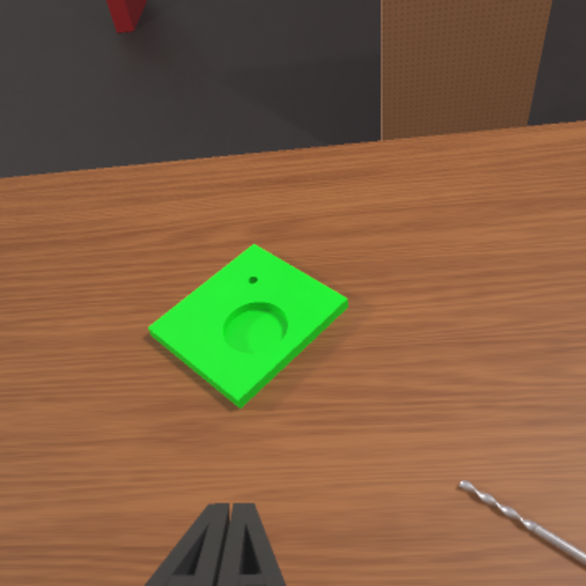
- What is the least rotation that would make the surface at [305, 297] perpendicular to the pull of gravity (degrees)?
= 0
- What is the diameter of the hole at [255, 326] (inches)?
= 1.5
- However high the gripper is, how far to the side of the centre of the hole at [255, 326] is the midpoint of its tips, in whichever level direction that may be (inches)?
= 7.0
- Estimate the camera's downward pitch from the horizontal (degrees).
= 47
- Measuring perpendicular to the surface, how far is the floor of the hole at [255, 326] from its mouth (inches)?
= 0.3
